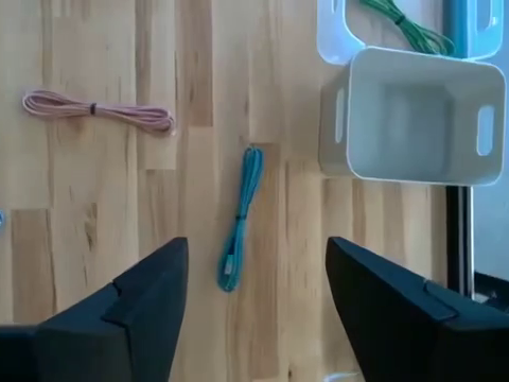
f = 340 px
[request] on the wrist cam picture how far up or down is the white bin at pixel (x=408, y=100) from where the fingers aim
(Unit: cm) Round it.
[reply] Up 1 cm.
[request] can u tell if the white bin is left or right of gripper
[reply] Right.
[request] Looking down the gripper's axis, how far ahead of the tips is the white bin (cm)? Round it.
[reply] 37 cm.
